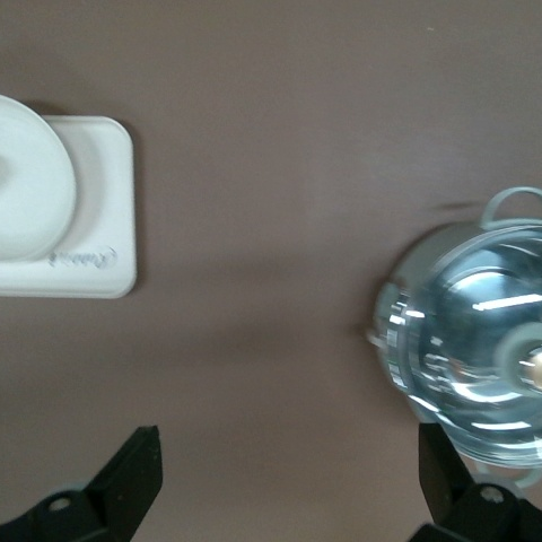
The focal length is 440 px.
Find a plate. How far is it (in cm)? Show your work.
Pixel: (18, 217)
Edges: (15, 101), (15, 260)
Size in pixels = 260 - 101 = 159 px
Physical size ~ 19.4 cm
Distance = focal length * physical size / size in pixels = 440 * 19.4 / 159 = 53.7 cm
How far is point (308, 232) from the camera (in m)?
0.539
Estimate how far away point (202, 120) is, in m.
0.526
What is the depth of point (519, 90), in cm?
50.9
